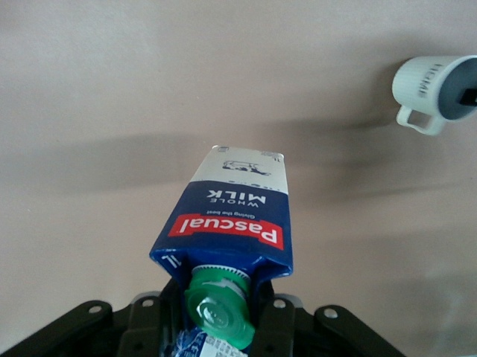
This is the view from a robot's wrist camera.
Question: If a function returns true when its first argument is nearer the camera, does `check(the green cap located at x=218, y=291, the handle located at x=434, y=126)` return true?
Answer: Yes

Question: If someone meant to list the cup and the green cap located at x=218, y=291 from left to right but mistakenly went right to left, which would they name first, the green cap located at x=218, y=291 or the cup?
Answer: The cup

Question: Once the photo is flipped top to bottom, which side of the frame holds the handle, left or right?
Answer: Right

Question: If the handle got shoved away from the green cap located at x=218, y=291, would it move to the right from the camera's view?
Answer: Yes

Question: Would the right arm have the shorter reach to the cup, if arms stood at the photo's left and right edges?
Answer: Yes

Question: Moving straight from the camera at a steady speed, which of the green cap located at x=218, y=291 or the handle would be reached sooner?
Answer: The green cap

